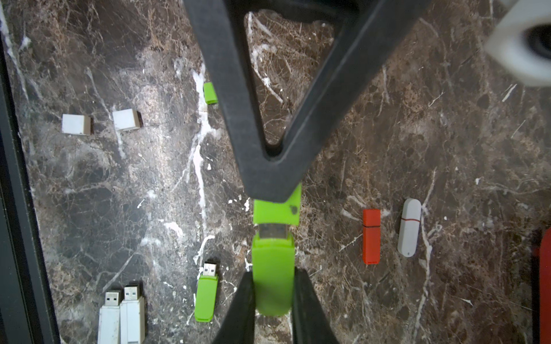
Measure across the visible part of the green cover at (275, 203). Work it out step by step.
Real span: about 1.8 cm
Endpoints: (253, 203), (300, 204)
Apparent span = sqrt((300 - 253)^2 + (204 - 203)^2) = 47 px
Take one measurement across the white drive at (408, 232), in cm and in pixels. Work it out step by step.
Real span: about 6.1 cm
Endpoints: (405, 256), (413, 198)
Apparent span = sqrt((413 - 405)^2 + (256 - 198)^2) = 59 px
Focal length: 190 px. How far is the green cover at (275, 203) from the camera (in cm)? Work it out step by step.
Distance from the camera = focal length * real span / apparent span = 190 * 1.8 / 47 = 7.3 cm
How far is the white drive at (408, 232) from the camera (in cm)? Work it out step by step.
Distance from the camera = focal length * real span / apparent span = 190 * 6.1 / 59 = 19.6 cm
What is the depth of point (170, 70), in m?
0.19
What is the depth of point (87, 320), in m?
0.19
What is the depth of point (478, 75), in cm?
22.2
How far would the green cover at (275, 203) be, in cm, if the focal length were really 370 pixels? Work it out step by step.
Distance from the camera = focal length * real span / apparent span = 370 * 1.8 / 47 = 14.2 cm
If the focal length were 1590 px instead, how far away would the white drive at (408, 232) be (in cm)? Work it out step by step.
Distance from the camera = focal length * real span / apparent span = 1590 * 6.1 / 59 = 164.4 cm
